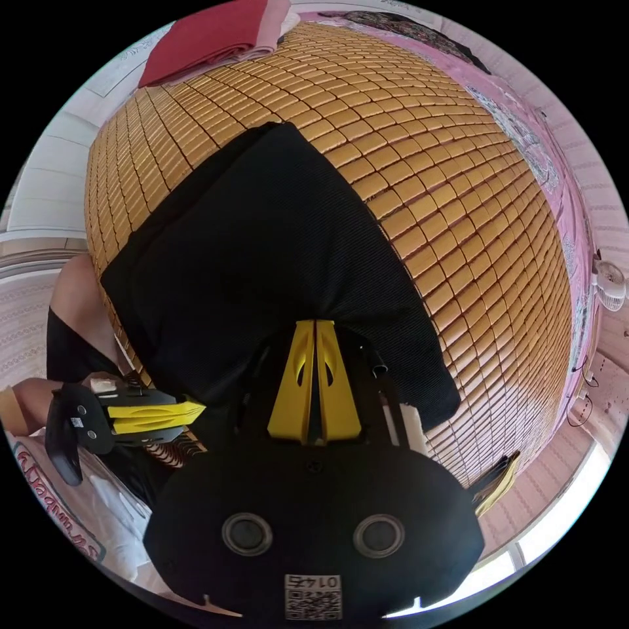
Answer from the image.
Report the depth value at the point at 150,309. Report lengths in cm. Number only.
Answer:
14.6
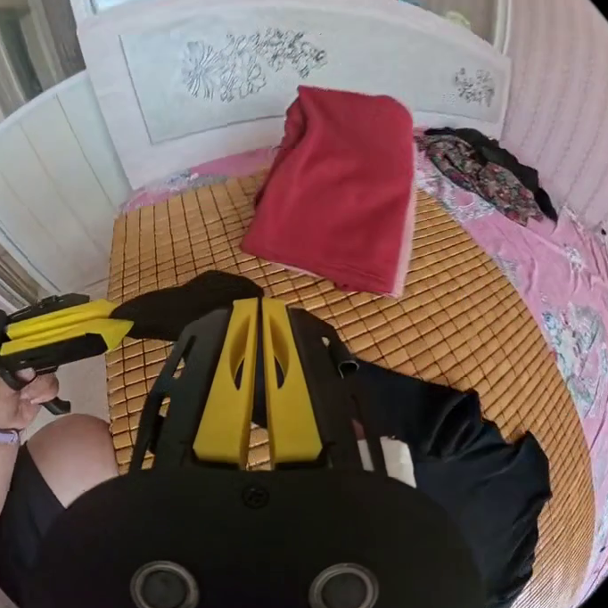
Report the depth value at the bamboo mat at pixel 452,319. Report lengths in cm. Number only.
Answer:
40.0
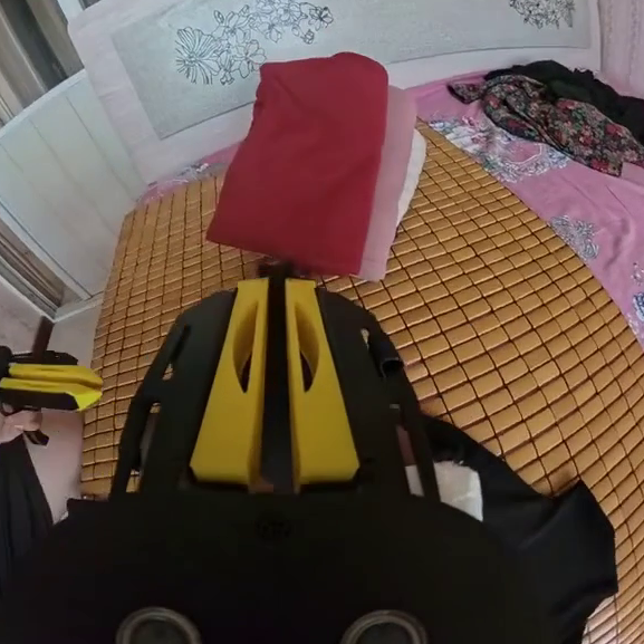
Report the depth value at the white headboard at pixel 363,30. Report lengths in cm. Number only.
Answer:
55.2
